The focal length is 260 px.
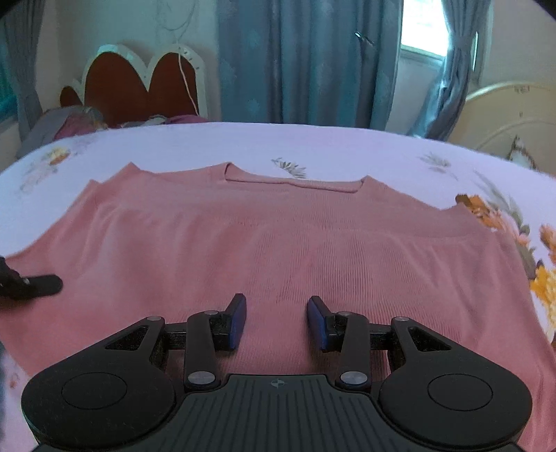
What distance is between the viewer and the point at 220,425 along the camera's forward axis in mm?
42

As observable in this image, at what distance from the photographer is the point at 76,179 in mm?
330

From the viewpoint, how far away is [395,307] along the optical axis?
132 mm

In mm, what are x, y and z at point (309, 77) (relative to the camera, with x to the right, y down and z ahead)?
(162, -757, 1035)

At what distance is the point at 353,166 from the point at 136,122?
4.820ft

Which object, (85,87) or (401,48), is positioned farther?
(85,87)

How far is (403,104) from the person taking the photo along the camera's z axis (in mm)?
1035

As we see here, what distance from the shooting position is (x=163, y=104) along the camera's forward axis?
126.9cm

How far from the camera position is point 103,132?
52.0 centimetres

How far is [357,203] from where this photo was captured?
25.1cm

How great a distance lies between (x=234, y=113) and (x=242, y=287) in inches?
50.26

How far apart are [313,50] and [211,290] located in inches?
47.13

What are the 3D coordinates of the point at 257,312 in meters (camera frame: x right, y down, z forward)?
(-0.009, 0.039, 0.136)

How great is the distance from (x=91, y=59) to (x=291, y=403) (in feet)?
6.893

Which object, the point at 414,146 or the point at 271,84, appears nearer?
the point at 414,146

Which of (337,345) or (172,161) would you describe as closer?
(337,345)

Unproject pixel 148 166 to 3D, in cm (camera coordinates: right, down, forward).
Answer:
(-18.3, -10.8, 33.7)

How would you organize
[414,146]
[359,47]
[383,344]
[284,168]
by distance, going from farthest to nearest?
[359,47], [414,146], [284,168], [383,344]

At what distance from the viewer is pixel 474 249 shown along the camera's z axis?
18.6 cm

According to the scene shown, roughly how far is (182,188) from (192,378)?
0.814 feet

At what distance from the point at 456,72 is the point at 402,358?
4.323 feet

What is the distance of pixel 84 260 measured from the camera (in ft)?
0.608

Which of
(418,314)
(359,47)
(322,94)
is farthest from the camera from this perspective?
(322,94)
